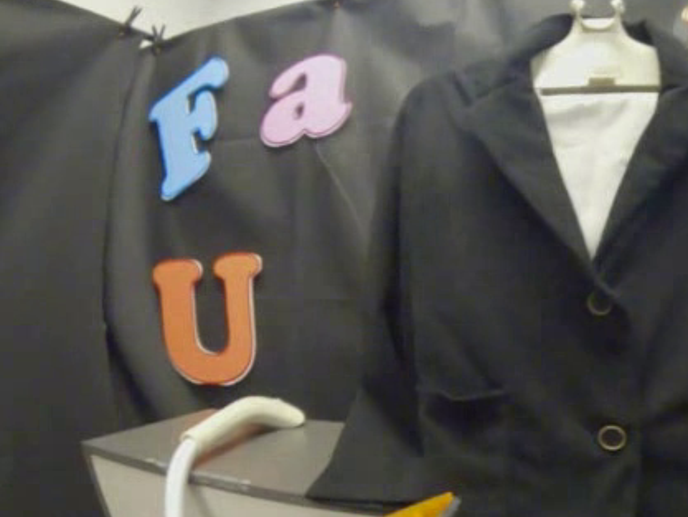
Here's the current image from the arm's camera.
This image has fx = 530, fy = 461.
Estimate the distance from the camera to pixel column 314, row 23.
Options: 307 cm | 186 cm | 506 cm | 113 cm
113 cm
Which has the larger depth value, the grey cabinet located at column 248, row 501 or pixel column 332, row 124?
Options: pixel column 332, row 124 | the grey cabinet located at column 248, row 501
pixel column 332, row 124
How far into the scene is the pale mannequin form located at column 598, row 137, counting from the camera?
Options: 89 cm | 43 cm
43 cm
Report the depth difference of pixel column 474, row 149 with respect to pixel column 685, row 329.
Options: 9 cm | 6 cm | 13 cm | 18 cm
13 cm
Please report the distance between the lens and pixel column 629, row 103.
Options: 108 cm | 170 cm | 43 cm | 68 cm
43 cm
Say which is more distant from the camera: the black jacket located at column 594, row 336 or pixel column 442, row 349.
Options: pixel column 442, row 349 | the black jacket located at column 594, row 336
pixel column 442, row 349
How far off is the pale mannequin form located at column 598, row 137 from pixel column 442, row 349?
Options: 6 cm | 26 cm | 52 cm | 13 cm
26 cm
